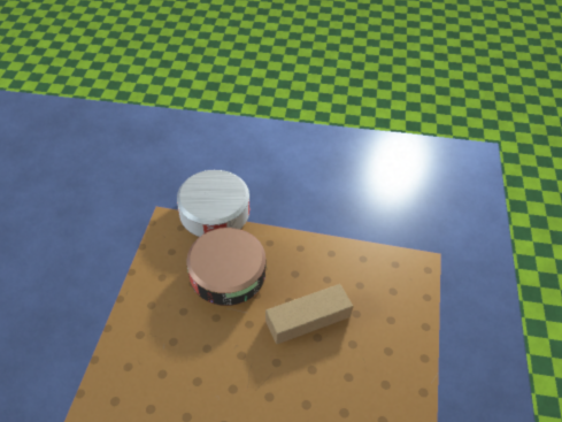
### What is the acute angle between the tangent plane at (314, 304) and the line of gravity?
90 degrees

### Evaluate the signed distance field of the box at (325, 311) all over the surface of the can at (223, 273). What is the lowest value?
2.9cm

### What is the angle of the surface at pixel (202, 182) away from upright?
90 degrees

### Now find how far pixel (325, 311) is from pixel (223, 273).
11.2cm

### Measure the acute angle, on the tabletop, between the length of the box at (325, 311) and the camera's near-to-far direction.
64 degrees

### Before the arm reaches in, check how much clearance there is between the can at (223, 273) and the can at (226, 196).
0.6cm

